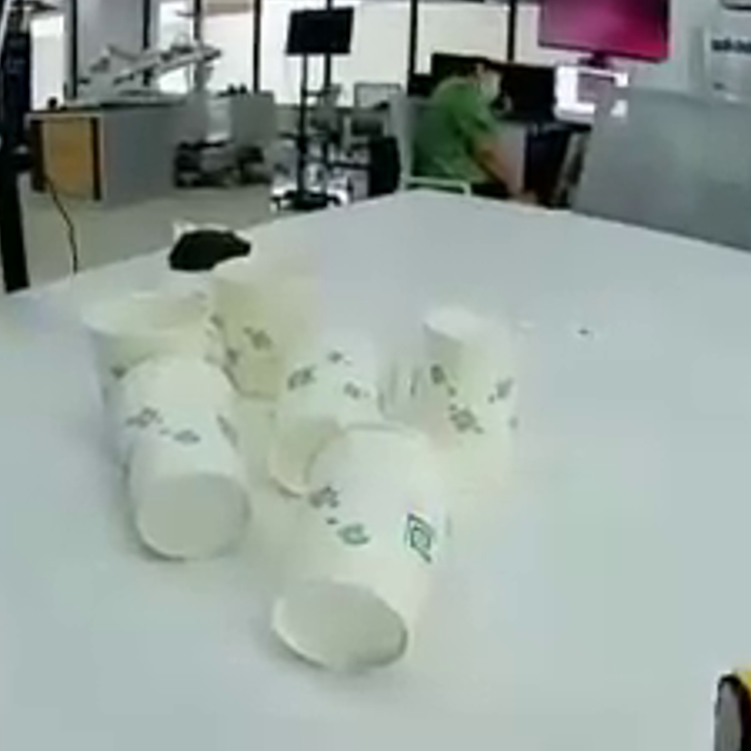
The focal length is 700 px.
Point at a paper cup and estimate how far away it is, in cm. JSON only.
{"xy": [368, 532], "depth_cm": 25.2}
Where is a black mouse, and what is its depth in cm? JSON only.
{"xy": [188, 258], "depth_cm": 78.2}
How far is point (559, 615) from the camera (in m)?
0.285
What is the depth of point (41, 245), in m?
3.906
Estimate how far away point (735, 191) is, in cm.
141.2
